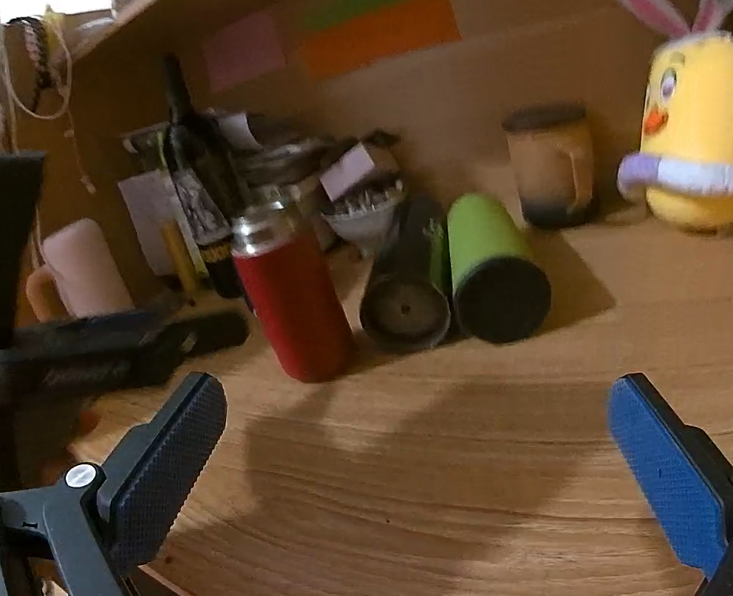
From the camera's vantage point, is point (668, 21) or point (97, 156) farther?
point (97, 156)

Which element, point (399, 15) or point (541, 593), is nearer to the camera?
point (541, 593)

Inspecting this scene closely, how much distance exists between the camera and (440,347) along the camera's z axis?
12.72 inches

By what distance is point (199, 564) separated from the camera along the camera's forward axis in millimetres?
202

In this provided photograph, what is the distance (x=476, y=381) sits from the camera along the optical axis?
10.94 inches

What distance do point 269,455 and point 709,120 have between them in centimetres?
39.6

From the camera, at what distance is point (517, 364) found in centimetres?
27.8

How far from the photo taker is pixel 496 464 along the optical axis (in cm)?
21.4

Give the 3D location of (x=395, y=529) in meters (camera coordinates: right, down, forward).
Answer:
(0.011, 0.111, 0.198)

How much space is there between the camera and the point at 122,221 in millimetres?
568

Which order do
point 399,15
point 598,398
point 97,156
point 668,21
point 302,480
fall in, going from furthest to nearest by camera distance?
point 97,156, point 399,15, point 668,21, point 302,480, point 598,398

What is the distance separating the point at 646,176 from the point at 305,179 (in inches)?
14.50

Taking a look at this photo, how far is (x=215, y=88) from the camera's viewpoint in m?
0.613

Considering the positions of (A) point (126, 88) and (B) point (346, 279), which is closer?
(B) point (346, 279)

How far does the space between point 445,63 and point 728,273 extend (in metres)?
0.374

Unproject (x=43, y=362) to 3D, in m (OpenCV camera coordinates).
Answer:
(-0.124, 0.028, 0.141)

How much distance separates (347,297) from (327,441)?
19.4 centimetres

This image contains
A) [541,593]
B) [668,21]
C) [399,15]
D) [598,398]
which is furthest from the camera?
[399,15]

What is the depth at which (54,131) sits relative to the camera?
45.9cm

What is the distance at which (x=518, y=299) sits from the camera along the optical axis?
285 millimetres

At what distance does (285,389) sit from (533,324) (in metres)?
0.185

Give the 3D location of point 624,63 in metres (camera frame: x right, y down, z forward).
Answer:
(0.271, -0.244, 0.378)

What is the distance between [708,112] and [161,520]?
39.4cm
